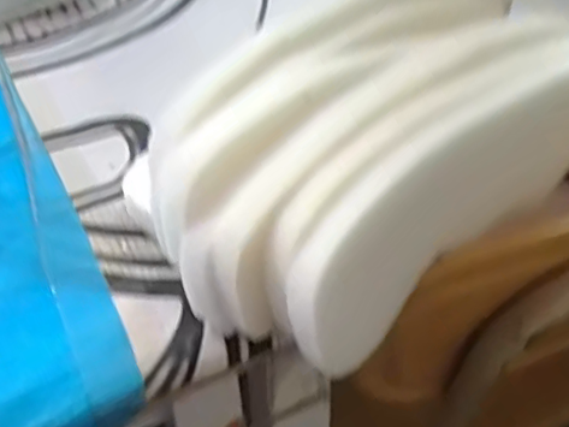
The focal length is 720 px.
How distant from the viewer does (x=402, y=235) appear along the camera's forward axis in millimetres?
318

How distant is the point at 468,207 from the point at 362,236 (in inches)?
2.78

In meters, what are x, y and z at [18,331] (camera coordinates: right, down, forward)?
(-0.135, 0.060, 0.367)

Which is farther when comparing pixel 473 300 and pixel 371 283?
pixel 473 300

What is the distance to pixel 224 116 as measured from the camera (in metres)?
0.354

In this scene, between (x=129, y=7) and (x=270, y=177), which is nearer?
(x=270, y=177)

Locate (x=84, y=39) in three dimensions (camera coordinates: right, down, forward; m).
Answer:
(-0.168, -0.146, 0.619)

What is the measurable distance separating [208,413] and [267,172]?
0.154 m

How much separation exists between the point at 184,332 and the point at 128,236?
0.292 feet

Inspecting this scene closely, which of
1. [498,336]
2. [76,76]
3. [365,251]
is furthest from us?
[76,76]

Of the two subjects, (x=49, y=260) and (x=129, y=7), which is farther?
(x=129, y=7)

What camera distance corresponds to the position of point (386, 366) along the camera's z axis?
396 mm

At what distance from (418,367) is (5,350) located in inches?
8.70

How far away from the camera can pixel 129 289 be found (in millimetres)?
390

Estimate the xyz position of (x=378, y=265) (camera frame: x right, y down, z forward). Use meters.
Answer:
(0.041, 0.023, 0.315)

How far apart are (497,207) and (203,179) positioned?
14.6 centimetres

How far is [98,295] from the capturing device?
0.387m

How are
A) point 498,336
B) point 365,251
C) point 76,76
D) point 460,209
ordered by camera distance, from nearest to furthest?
1. point 365,251
2. point 460,209
3. point 498,336
4. point 76,76

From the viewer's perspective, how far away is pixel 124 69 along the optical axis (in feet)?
2.191

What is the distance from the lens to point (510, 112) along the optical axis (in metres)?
0.340

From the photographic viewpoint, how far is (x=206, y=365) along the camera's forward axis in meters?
0.349

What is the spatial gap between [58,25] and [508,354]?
18.60 inches

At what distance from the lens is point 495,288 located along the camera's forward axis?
36.3 centimetres
